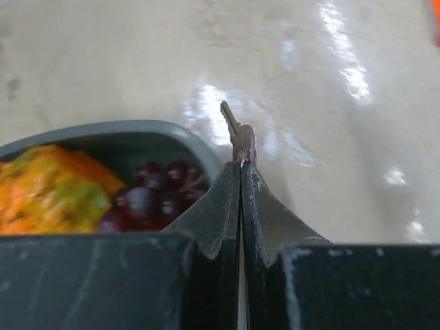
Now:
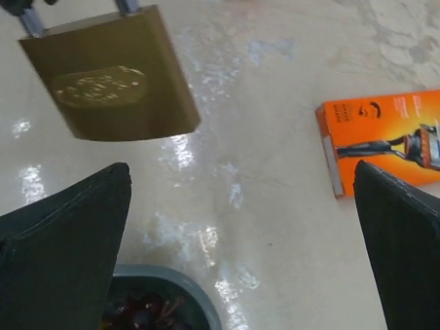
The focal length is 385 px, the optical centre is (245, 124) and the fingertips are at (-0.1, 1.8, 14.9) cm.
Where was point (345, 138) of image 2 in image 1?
out of view
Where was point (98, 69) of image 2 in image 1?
out of view
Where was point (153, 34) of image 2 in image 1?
out of view
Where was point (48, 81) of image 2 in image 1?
out of view
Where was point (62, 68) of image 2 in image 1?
out of view
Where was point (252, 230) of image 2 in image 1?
[309, 94]
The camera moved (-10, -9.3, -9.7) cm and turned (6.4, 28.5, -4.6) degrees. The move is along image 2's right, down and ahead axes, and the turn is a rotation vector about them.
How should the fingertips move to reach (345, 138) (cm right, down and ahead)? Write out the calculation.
In image 1: out of view, so can't triangulate
Depth by eye ~ 38.7 cm
Right of the camera = (x - centre x) * depth / focal length = (345 - 245) * 38.7 / 385 = 10.1 cm
Down from the camera = (y - centre y) * depth / focal length = (138 - 124) * 38.7 / 385 = 1.4 cm
From the fingertips = (right, down, depth) - fingertips = (10.1, 1.4, 38.7) - (-0.1, 1.8, 14.9) = (10.2, -0.4, 23.8) cm
If I closed now, would that point be between the fingertips? no
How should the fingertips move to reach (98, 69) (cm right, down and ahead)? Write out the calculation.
In image 1: out of view, so can't triangulate
Depth by eye ~ 14.9 cm
Right of the camera = (x - centre x) * depth / focal length = (98 - 245) * 14.9 / 385 = -5.7 cm
Down from the camera = (y - centre y) * depth / focal length = (69 - 124) * 14.9 / 385 = -2.1 cm
From the fingertips = (right, down, depth) - fingertips = (-5.7, -2.1, 14.9) - (-0.1, 1.8, 14.9) = (-5.6, -3.9, 0.0) cm
If I closed now, would that point be between the fingertips? no
